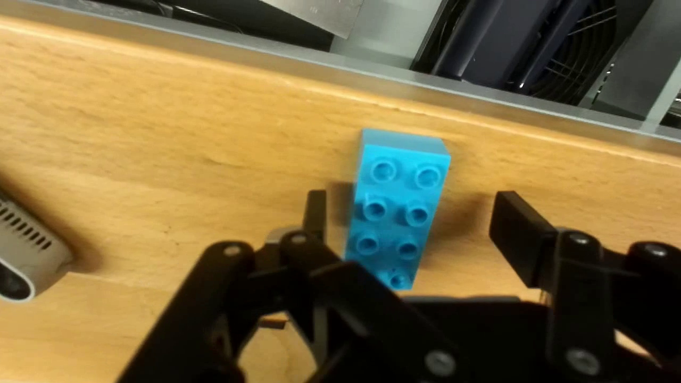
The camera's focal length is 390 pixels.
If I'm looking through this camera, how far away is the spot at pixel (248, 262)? It's 4.3 in away.
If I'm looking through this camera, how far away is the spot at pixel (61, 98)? It's 6.2 in away.
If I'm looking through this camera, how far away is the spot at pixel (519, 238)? It's 5.5 in away.
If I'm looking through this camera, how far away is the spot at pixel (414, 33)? It's 11.9 in away.
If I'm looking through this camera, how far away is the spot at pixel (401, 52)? It's 12.2 in away.
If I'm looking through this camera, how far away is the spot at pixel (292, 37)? It's 10.9 in away.
